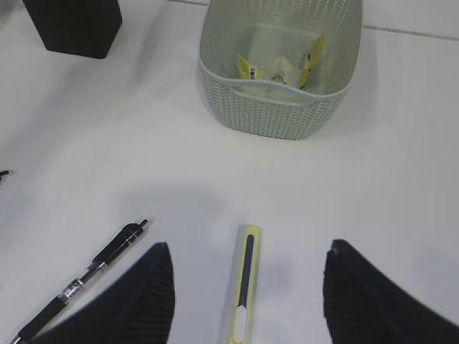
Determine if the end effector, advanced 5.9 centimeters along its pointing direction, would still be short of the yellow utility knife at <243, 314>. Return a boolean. true
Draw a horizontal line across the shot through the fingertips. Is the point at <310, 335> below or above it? The point at <310, 335> appears below the fingertips in the shot.
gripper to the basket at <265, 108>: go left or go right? From what I can see, right.
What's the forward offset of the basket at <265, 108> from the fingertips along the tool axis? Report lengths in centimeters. Around 25.5 centimeters to go.
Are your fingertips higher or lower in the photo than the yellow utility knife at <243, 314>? The fingertips are higher in the photo.
